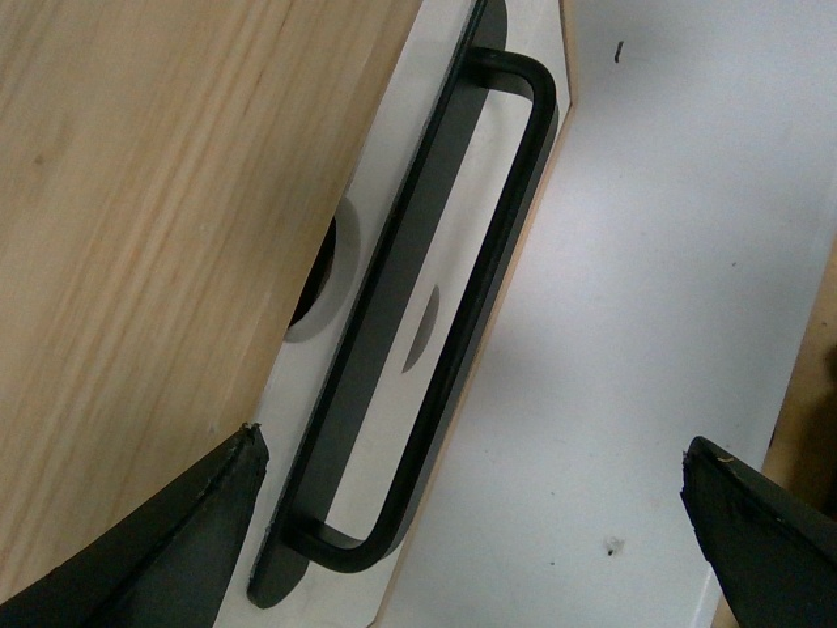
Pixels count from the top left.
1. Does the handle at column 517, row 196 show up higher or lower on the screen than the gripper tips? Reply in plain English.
The handle at column 517, row 196 is higher in the picture.
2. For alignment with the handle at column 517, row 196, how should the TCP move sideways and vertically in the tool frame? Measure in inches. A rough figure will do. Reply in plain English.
1 in right and 1 in up, then it's aligned.
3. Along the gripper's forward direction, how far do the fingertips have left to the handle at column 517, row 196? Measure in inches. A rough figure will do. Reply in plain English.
Roughly 3 in ahead of the tips.
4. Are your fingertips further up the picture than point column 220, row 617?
Yes.
